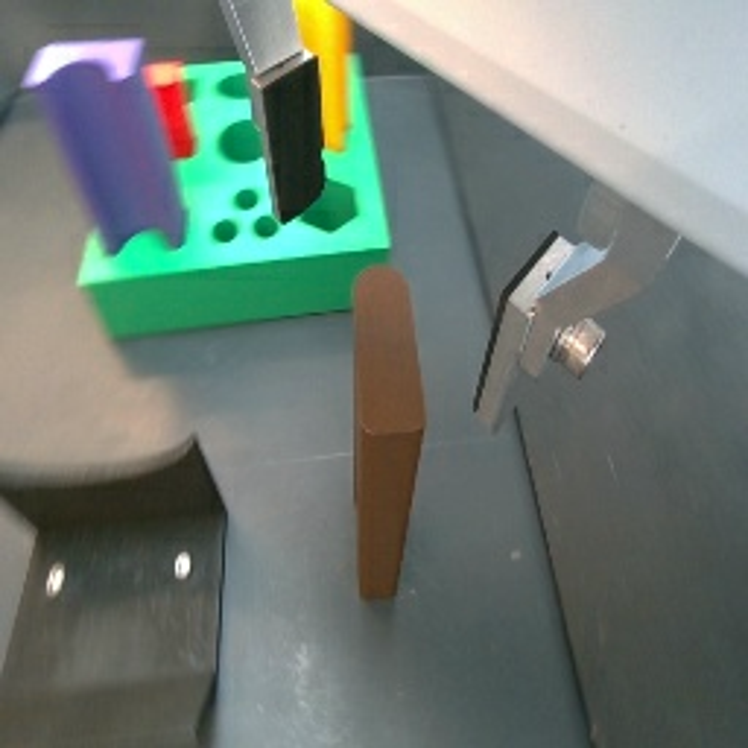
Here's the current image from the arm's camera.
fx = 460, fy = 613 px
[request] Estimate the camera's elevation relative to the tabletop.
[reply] The camera is at 290 millimetres.
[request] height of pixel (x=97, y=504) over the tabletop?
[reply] Its height is 36 millimetres.
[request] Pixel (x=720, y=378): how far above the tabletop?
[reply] It's 96 millimetres up.
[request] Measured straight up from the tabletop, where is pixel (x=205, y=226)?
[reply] Its height is 50 millimetres.
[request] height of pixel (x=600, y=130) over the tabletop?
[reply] Its height is 251 millimetres.
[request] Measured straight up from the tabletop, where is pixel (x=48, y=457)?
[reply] Its height is 0 millimetres.
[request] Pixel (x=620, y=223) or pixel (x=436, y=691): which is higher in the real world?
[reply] It's pixel (x=620, y=223).
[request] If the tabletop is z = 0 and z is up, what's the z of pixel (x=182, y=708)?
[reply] Its height is 27 millimetres.
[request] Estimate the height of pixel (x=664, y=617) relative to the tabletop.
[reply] It's 48 millimetres up.
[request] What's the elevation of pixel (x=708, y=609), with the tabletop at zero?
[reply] Its height is 63 millimetres.
